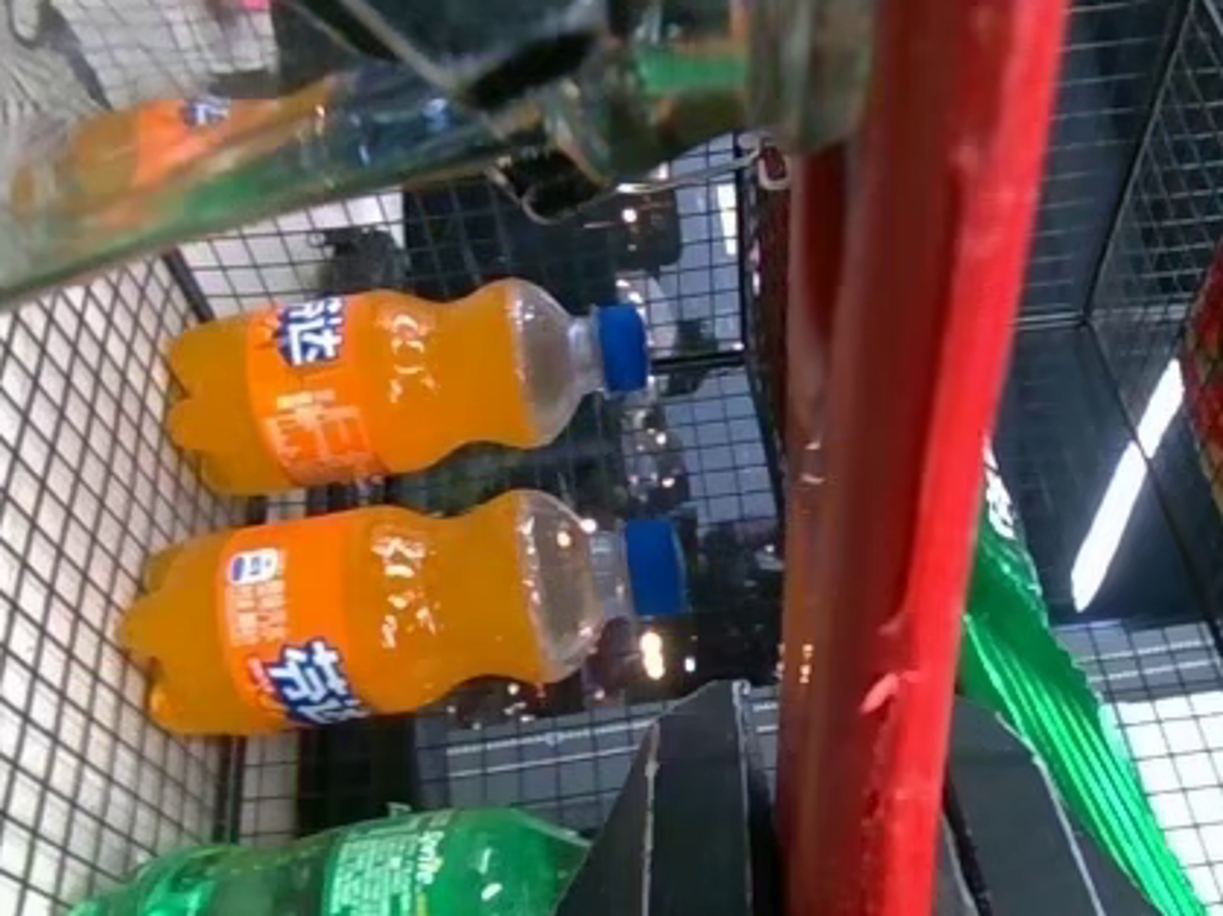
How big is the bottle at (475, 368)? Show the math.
Actual size ≈ 15.9 cm
Endpoints: (170, 414), (644, 344)
Apparent size = √((644 - 170)² + (414 - 344)²) = 479 px
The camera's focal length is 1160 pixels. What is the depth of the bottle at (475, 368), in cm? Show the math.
Distance = focal length × actual size / apparent size = 1160 × 15.9 / 479 = 38.5 cm
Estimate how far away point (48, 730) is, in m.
0.293
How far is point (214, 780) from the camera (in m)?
0.375
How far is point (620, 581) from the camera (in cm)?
35.2
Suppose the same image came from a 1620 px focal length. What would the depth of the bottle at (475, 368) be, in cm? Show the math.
Distance = focal length × actual size / apparent size = 1620 × 15.9 / 479 = 53.8 cm
